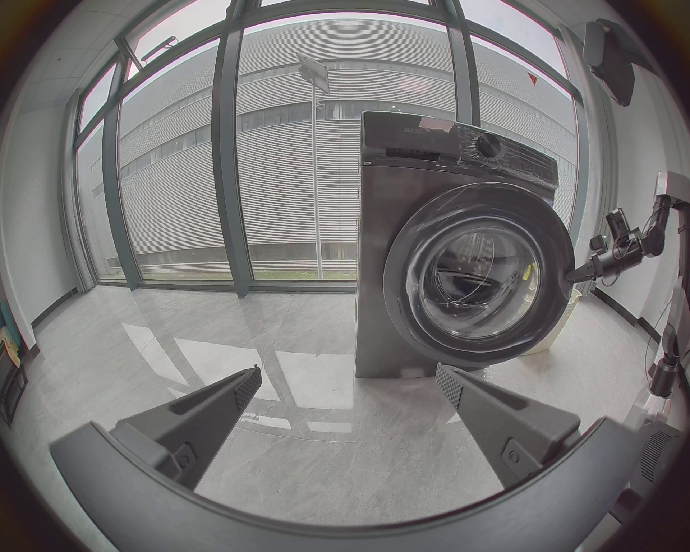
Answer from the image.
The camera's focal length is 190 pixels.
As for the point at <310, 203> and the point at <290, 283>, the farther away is the point at <290, 283>.
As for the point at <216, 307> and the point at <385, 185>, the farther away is the point at <216, 307>.
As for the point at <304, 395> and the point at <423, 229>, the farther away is the point at <304, 395>.
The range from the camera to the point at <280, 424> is 49 centimetres.
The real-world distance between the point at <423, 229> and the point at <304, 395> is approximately 67 centimetres.
